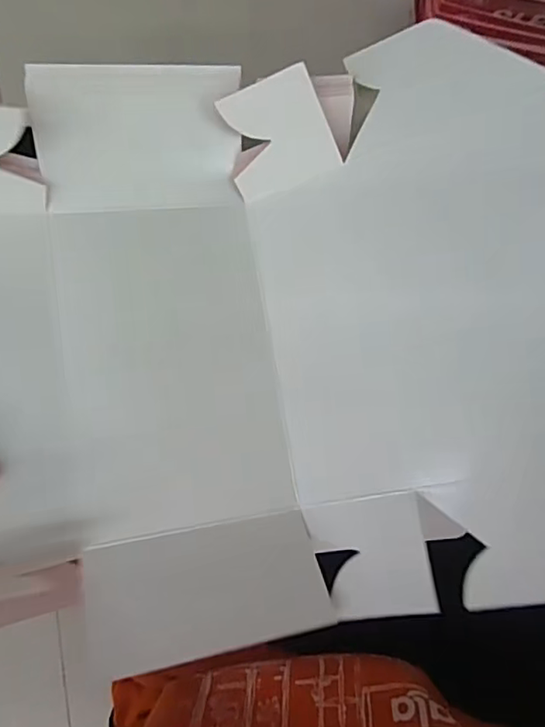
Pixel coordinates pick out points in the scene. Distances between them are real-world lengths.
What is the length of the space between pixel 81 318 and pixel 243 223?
0.100m

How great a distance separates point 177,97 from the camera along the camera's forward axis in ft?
0.954

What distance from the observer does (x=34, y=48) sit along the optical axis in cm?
62.3

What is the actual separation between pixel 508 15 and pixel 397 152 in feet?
0.544

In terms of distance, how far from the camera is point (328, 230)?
30.9 centimetres

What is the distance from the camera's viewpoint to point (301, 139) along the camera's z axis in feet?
0.979

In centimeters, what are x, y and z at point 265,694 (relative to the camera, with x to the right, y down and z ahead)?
(-0.5, 17.9, 31.2)

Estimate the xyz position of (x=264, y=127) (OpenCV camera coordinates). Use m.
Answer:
(-0.005, -0.125, 0.298)

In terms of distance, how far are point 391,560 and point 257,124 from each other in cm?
22.9

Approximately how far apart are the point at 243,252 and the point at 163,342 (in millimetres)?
66

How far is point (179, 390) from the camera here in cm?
30.9

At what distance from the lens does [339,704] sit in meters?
0.300

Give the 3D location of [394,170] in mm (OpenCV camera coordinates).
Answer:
(63, -102, 296)

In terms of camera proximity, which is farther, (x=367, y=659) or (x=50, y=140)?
(x=367, y=659)

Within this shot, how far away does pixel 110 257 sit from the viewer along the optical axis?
29.5 cm

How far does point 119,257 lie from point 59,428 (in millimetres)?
93

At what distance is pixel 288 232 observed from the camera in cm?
31.0

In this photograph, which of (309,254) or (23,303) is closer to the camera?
(23,303)

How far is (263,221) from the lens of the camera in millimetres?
309

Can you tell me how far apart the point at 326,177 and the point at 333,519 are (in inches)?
7.03
